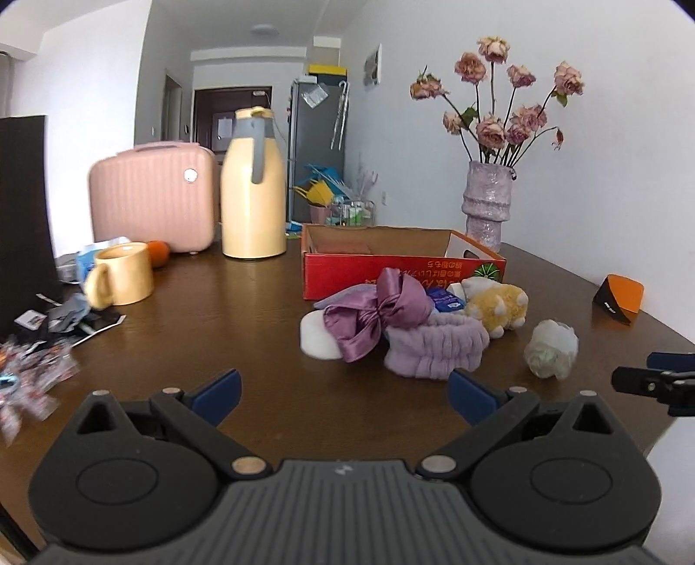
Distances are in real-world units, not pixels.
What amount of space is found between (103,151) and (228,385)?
3082 mm

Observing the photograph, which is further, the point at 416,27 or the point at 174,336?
the point at 416,27

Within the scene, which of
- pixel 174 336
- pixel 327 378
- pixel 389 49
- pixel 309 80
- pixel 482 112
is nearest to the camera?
pixel 327 378

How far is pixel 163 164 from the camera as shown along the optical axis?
559 millimetres

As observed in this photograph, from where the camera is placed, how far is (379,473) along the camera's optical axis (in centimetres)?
5.5

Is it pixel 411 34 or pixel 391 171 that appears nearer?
pixel 411 34

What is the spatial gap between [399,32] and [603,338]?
212.7 cm

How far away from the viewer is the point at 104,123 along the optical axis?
195.4 centimetres

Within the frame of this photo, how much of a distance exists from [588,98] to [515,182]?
0.403m

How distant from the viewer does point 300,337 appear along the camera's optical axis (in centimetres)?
34.6

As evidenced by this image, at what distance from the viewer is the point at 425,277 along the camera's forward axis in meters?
0.485

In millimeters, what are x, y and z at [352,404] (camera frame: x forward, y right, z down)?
(274, 7, 101)

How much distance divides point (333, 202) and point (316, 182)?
1.533 ft

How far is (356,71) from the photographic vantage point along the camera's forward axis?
2537 mm

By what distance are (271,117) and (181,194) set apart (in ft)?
0.807

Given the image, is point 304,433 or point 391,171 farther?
point 391,171

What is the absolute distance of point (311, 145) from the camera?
3.034m

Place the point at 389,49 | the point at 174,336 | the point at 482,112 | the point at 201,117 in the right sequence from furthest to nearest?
the point at 201,117
the point at 389,49
the point at 482,112
the point at 174,336

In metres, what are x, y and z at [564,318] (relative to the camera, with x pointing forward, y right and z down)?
(0.456, 0.369, 0.048)

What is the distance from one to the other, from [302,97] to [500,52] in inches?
108.83

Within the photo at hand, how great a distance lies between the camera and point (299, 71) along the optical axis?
13.038 feet

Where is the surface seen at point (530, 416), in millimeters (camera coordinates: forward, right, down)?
(76, 52, 36)

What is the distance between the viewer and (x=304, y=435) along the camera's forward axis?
0.236 metres
